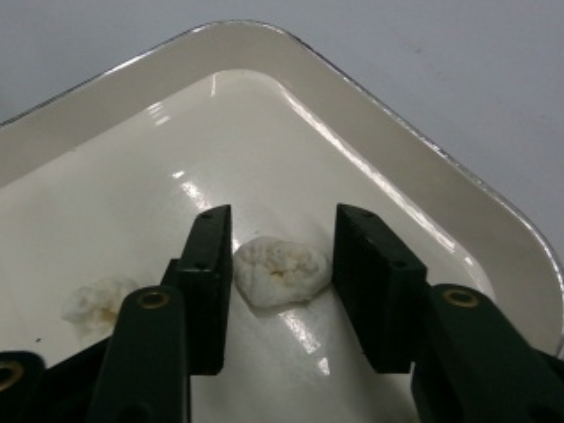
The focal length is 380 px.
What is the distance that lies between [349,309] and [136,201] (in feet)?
0.253

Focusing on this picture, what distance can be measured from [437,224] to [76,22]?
18.5 centimetres

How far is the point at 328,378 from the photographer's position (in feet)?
0.324

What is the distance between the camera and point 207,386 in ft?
0.318

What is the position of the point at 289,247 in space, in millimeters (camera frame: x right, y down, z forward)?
(2, 10, 108)

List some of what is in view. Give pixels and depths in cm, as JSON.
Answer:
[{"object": "tray", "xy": [445, 168], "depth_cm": 11.4}]

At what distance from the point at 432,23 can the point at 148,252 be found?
156 mm

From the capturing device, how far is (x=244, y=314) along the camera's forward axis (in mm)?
106

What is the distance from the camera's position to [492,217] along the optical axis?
0.108m

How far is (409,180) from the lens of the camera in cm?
12.4

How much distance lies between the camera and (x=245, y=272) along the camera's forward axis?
0.351 feet

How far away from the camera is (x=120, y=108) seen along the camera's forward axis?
0.141 metres

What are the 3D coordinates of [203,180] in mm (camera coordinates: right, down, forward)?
(-27, -11, 129)

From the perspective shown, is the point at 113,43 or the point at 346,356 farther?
the point at 113,43

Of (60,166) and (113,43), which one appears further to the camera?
(113,43)

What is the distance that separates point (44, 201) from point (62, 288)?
0.112 ft

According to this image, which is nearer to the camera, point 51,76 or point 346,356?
point 346,356

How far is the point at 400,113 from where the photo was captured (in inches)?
5.80
